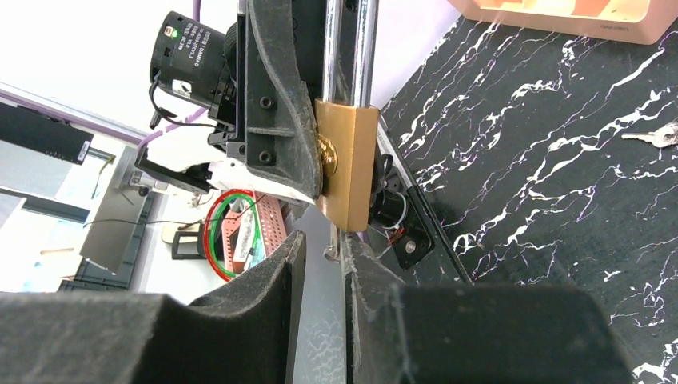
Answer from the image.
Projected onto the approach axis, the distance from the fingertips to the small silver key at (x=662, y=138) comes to 17 centimetres.
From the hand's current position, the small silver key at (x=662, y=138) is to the right.
